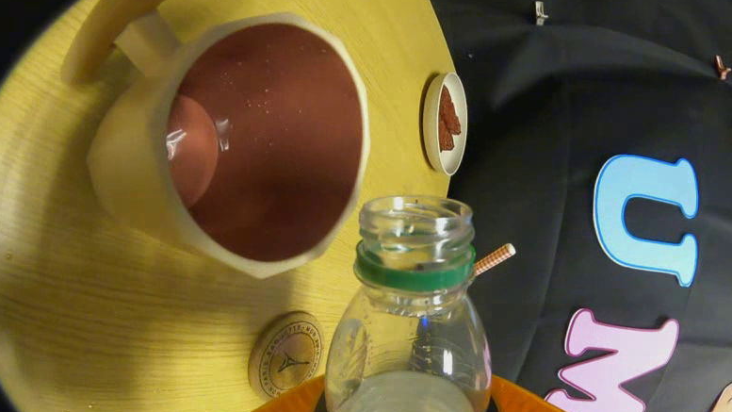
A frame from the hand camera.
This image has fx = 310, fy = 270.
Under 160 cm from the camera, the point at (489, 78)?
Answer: yes
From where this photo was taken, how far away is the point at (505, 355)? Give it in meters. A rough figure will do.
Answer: ~0.49 m
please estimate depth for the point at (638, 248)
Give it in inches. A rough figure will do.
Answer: ~17 in
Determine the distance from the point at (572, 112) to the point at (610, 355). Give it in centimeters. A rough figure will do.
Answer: ~66 cm
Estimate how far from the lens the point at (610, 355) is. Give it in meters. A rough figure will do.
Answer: ~0.39 m
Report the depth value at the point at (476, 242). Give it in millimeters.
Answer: ~610 mm
